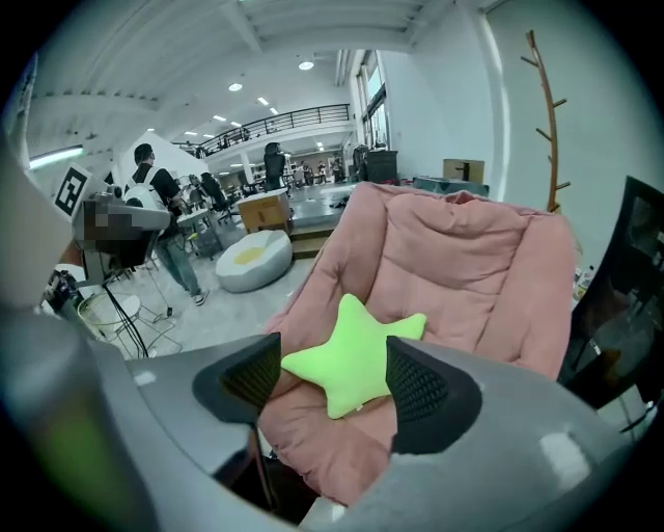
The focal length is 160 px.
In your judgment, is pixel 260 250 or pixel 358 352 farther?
pixel 260 250

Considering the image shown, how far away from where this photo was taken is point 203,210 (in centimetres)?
215.9

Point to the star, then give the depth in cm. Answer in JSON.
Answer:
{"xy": [352, 364], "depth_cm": 31.8}

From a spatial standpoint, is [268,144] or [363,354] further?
[268,144]

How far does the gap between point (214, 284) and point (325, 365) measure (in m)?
1.911

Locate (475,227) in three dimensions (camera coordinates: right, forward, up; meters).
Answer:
(0.329, 0.279, 0.079)

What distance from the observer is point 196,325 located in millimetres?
1122

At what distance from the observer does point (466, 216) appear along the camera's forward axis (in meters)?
0.292

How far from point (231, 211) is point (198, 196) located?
0.804 meters

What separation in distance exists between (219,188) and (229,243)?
1420 mm

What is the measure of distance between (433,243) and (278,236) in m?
1.705

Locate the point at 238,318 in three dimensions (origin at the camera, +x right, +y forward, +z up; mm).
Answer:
(-784, 1163, -476)

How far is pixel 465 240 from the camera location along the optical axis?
0.300 m

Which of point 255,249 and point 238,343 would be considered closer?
point 238,343

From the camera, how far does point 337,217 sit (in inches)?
87.89

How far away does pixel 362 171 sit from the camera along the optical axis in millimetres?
2291

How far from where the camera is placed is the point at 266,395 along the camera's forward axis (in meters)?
0.069

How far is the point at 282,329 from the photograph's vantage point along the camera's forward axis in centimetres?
37.5
